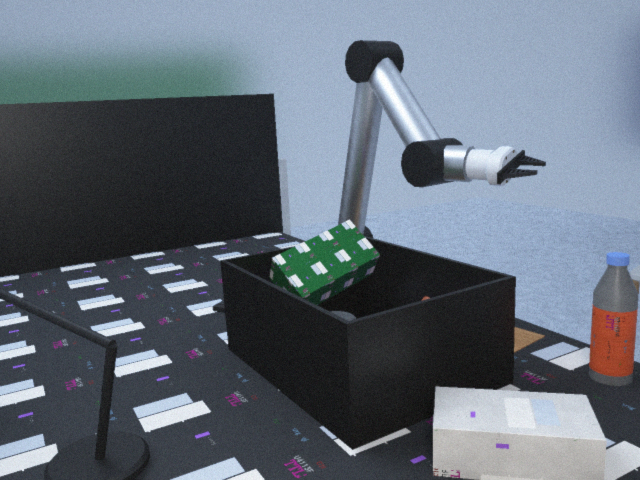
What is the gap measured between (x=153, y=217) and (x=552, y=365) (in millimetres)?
1306

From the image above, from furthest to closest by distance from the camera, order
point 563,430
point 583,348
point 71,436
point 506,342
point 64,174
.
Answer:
point 64,174, point 583,348, point 506,342, point 71,436, point 563,430

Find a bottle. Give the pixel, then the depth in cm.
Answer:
(614,324), 84.6 cm

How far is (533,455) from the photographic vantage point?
64.6cm

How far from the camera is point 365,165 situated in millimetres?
1265

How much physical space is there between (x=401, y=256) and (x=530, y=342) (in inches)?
10.71

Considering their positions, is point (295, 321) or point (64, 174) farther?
point (64, 174)

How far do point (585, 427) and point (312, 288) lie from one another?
0.453 metres

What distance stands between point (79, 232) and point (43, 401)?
0.922 m

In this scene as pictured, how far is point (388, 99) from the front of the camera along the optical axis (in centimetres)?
112.2

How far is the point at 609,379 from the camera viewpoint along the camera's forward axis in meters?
0.866

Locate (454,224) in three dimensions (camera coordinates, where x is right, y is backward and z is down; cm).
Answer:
(129.9, -561.7, -15.0)

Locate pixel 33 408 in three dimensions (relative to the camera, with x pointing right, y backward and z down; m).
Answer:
(-0.439, -0.890, 0.258)

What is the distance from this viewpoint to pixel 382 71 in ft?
3.761

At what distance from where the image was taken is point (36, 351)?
3.642 ft

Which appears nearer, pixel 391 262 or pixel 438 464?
pixel 438 464

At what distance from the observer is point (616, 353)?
2.802 ft

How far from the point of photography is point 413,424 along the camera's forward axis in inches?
31.11
